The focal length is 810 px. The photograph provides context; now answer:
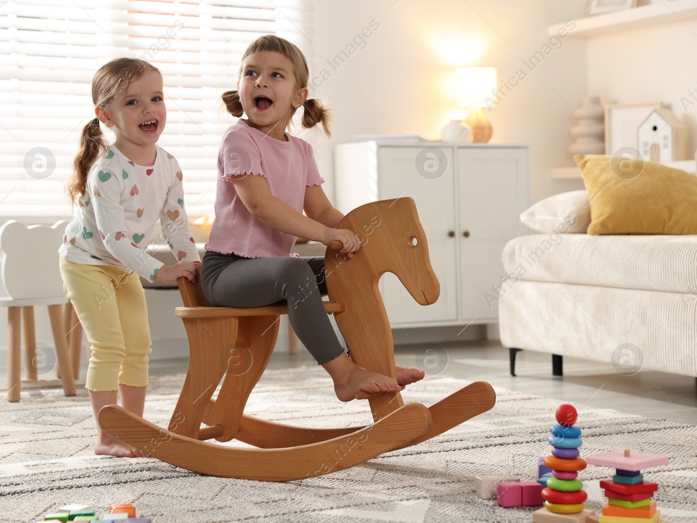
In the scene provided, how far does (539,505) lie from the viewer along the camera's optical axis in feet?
4.38

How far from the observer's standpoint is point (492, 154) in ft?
12.4

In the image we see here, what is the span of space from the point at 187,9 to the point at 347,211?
1.16 meters

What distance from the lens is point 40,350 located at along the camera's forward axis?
298 cm

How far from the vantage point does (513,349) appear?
2880 mm

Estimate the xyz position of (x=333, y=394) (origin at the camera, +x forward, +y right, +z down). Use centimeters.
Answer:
(252, -5, 41)

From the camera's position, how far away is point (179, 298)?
3522 mm

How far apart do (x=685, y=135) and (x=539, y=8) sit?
3.41ft

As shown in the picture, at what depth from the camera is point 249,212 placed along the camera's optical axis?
160 cm

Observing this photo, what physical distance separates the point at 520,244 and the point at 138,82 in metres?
1.53

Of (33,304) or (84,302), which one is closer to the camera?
(84,302)

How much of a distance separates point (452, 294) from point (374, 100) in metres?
1.04

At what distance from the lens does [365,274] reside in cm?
154

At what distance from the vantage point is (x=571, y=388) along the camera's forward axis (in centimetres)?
258

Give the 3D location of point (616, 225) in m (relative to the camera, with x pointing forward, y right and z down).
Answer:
(2.63, 0.87, -0.12)

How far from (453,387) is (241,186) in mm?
1304

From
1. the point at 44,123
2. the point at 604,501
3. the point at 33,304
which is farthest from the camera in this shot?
the point at 44,123

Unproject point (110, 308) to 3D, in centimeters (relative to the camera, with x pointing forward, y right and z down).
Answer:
(177, -53, 10)

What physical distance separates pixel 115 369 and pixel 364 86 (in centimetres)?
251

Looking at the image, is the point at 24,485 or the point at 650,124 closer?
the point at 24,485

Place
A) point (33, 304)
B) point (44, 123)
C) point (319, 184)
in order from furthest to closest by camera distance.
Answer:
point (44, 123)
point (33, 304)
point (319, 184)

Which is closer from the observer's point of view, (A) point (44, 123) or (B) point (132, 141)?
(B) point (132, 141)

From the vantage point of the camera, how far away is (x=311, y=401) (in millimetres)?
2416
